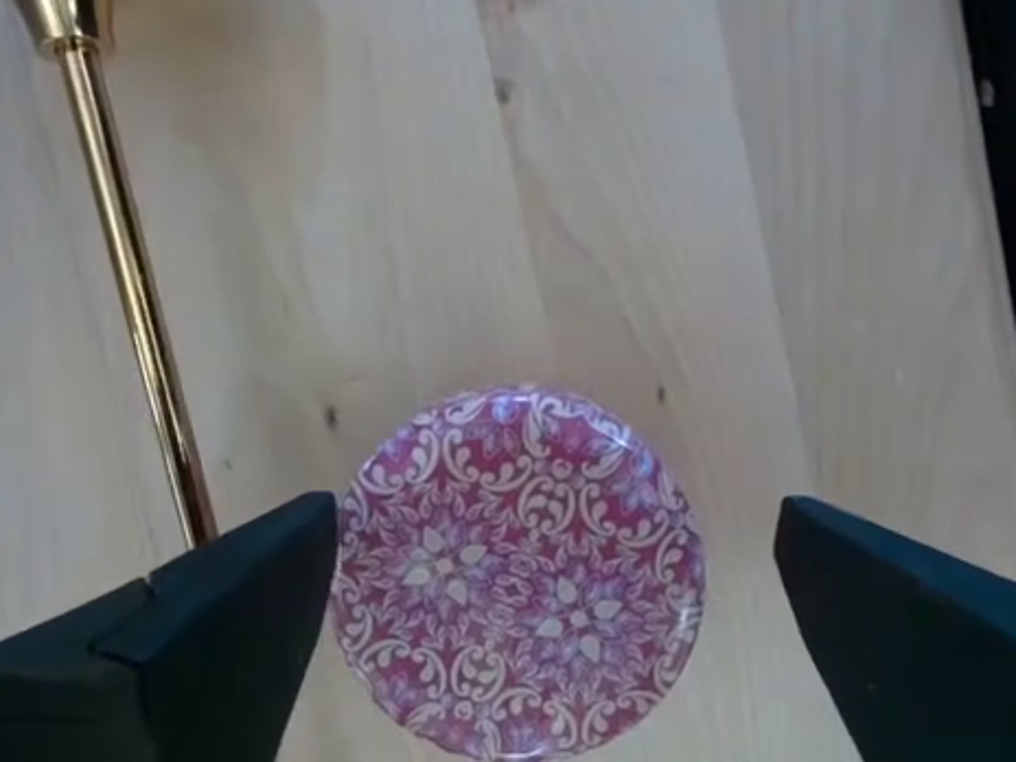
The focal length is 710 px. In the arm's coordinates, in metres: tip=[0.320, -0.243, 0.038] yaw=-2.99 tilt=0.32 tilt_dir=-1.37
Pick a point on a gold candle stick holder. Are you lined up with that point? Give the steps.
Gold candle stick holder: at (132, 261)
Spot straight below the gripper: (553, 522)
Offset right in the picture ≈ -0.070 m
Offset up in the picture ≈ 0.042 m
Picture right, in the arm's axes = (cos(yaw), sin(yaw)) = (cos(-2.99), sin(-2.99)) = (-0.989, -0.151)
Picture up, in the arm's axes = (-sin(yaw), cos(yaw)) = (0.151, -0.989)
Move = offset right × picture right + offset up × picture up = -0.070 × (-0.989, -0.151) + 0.042 × (0.151, -0.989) = (0.076, -0.031) m
Target = tip + move = (0.320, -0.243) + (0.076, -0.031) = (0.396, -0.274) m
Length of the move = √(0.076² + (-0.031)²) = 0.082 m
Lined up (within 0.02 m)? 0.082 ≥ 0.02, so no
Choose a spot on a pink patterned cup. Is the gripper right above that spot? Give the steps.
Pink patterned cup: at (517, 572)
Spot straight below the gripper: (553, 522)
Offset right in the picture ≈ -0.005 m
Offset up in the picture ≈ -0.008 m
Picture right, in the arm's axes = (cos(yaw), sin(yaw)) = (cos(-2.99), sin(-2.99)) = (-0.989, -0.151)
Picture up, in the arm's axes = (-sin(yaw), cos(yaw)) = (0.151, -0.989)
Move = offset right × picture right + offset up × picture up = -0.005 × (-0.989, -0.151) + (-0.008) × (0.151, -0.989) = (0.004, 0.009) m
Target = tip + move = (0.320, -0.243) + (0.004, 0.009) = (0.324, -0.234) m
Length of the move = √(0.004² + 0.009²) = 0.010 m
Lined up (within 0.02 m)? 0.010 < 0.02, so yes
